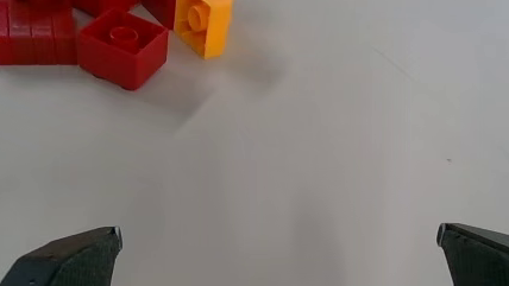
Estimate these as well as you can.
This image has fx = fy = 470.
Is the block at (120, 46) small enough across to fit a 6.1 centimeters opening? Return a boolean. true
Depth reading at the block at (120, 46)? around 20.7 centimeters
